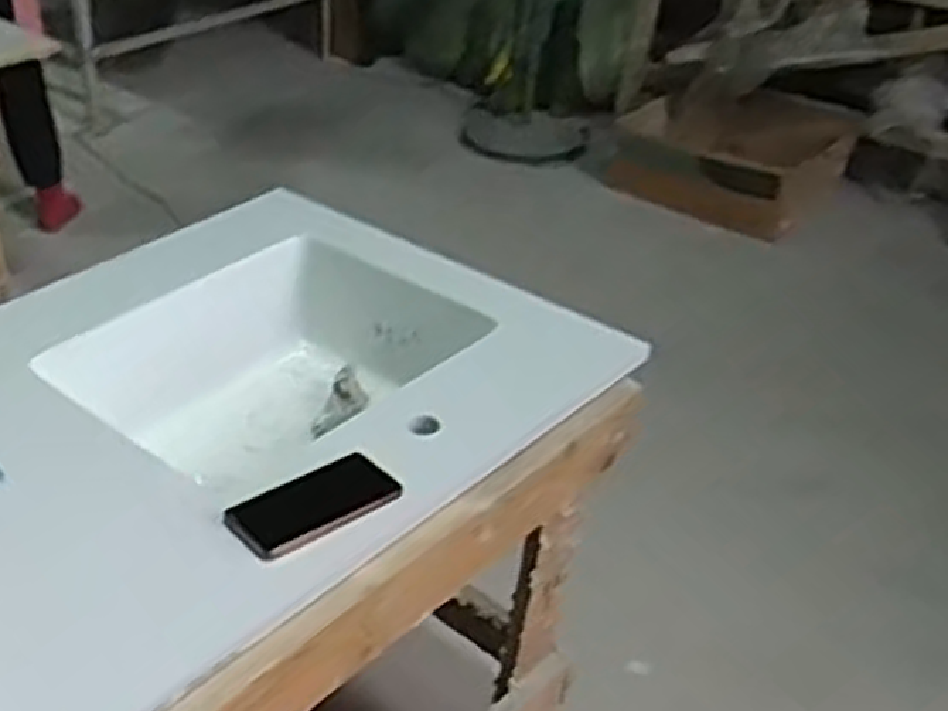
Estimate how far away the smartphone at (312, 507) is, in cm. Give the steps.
Opposite edges: (237, 539), (385, 470)
Physical size across the view ≈ 15.9 cm
Size in the image = √((385 − 237)² + (539 − 470)²) = 163 px
Focal length ≈ 1110 px
Depth = focal length × physical size / size in the image = 1110 × 15.9 / 163 = 108.3 cm
